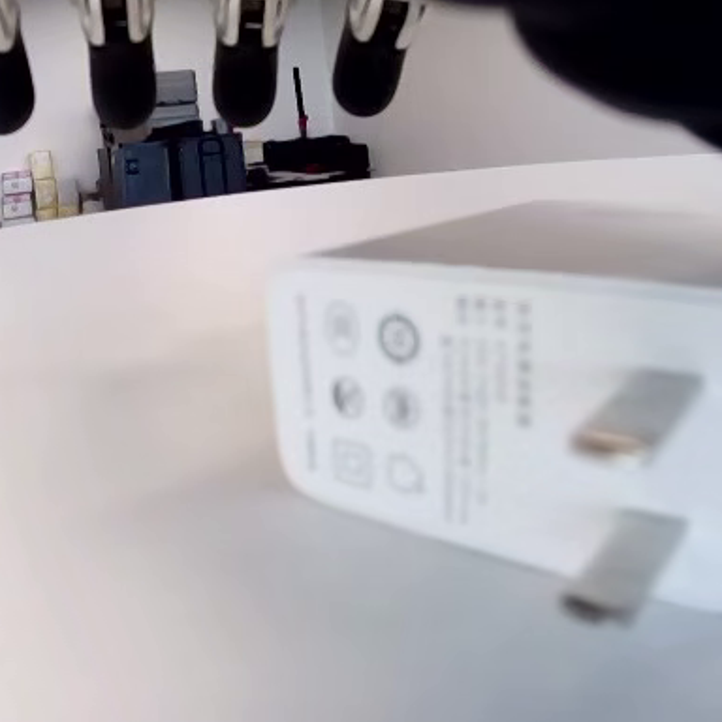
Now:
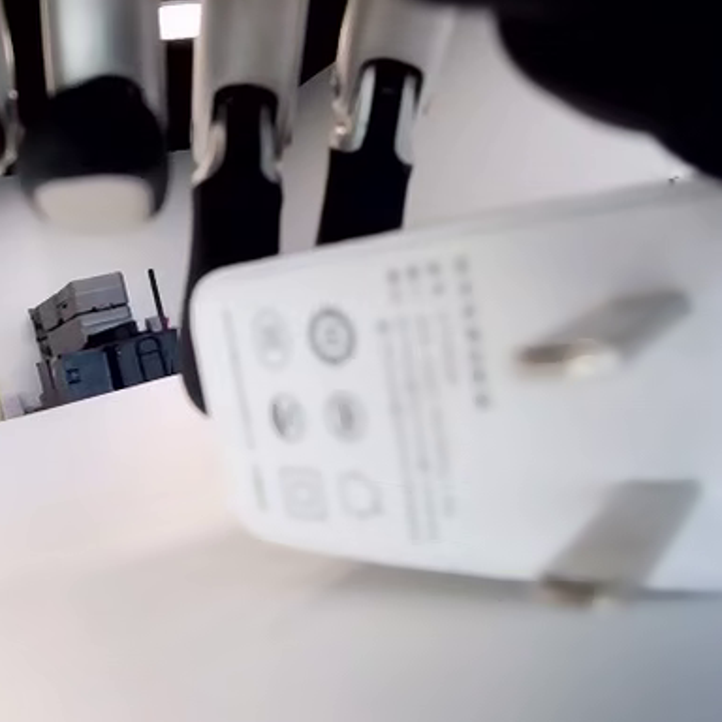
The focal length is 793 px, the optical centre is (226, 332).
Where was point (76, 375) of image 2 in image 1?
[134, 165]
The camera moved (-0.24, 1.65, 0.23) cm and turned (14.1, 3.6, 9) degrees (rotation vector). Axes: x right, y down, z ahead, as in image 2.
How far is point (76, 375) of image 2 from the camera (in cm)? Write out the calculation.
In image 1: (134, 165)
Lens distortion: small
Without the rotation = (134, 165) rotated by (-14.1, -3.6, -9) degrees = (76, 381)
Shift in y = 381 − 375 = 6 px, too small to triangulate
Estimated depth ≈ 472.5 cm
